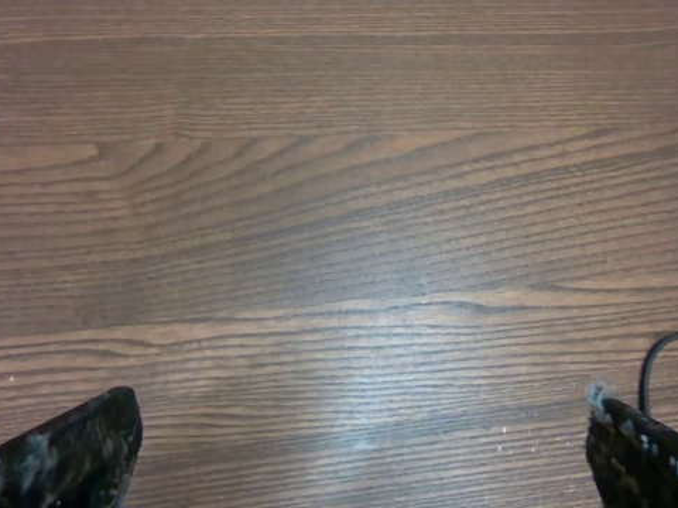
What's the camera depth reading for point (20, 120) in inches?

12.3in

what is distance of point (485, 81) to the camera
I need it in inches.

13.7in

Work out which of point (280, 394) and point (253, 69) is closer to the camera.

Point (280, 394)

